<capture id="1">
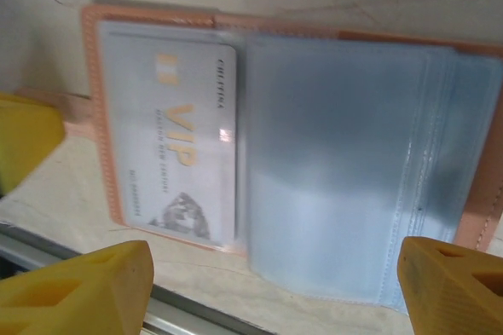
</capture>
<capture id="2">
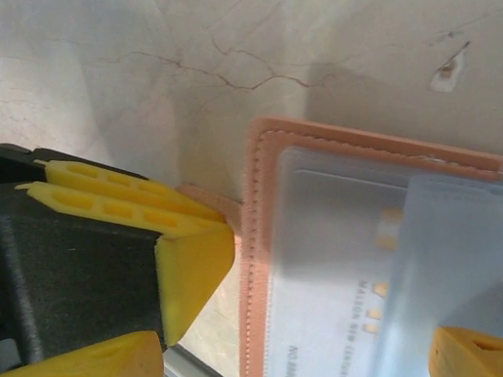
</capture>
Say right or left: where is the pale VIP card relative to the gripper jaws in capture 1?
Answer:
left
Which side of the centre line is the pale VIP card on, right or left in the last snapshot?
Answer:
right
